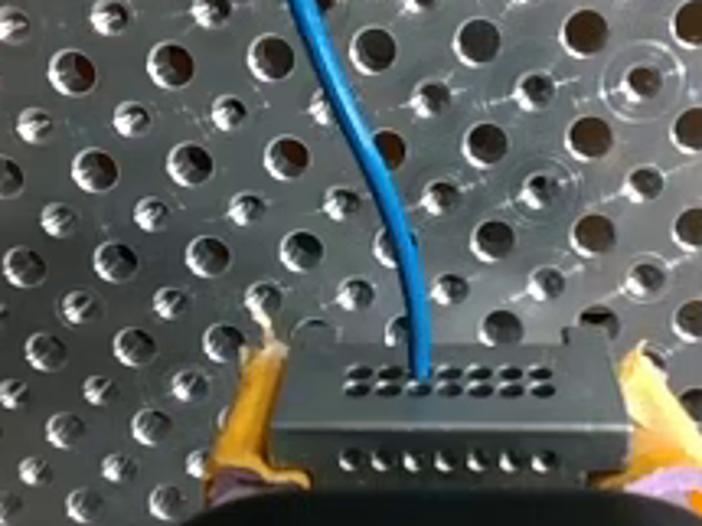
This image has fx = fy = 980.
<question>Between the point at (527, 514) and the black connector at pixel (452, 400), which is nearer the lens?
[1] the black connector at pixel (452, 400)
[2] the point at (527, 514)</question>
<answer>2</answer>
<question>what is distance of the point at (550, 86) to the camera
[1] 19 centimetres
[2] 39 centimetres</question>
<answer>1</answer>
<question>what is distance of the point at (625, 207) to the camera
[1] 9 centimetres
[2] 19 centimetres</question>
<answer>2</answer>
